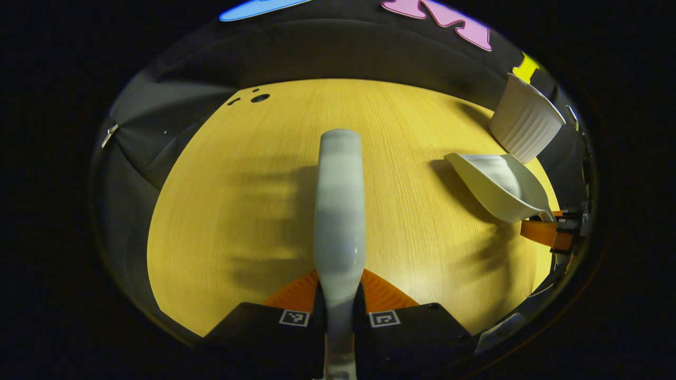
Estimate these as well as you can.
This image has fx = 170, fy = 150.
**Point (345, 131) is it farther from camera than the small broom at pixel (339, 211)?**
Yep

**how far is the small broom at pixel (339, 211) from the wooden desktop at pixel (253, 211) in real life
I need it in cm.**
It's about 13.5 cm.

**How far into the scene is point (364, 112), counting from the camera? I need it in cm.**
About 30.2 cm.

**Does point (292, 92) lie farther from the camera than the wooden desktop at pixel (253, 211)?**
Yep

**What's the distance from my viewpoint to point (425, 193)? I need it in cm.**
Approximately 20.7 cm.

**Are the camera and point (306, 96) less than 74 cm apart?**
Yep

